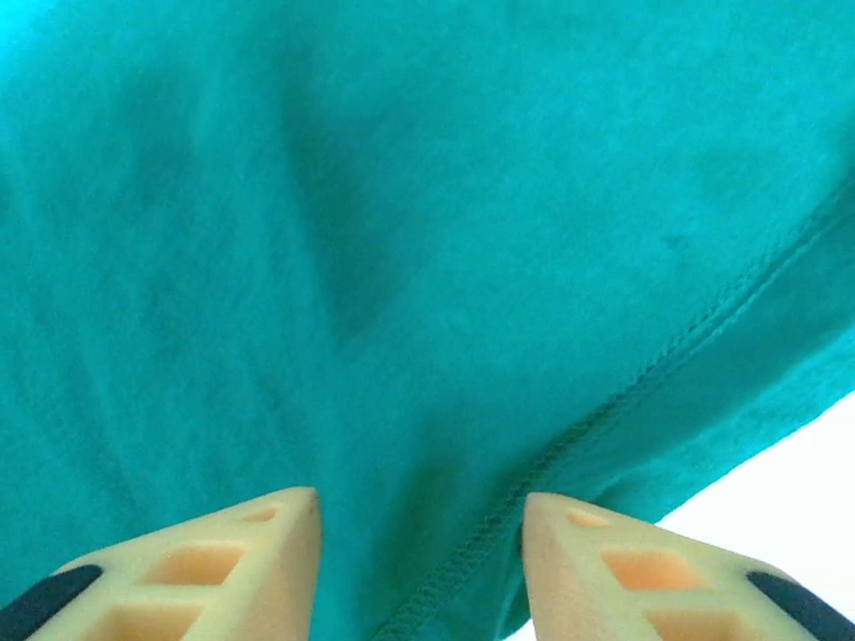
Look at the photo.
Query: Measure how far the green cloth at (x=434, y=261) is from the gripper's fingertips. A rough figure will do. Reply in plain English.
Result: Straight-line range from the fingertips to the green cloth: 5 centimetres.
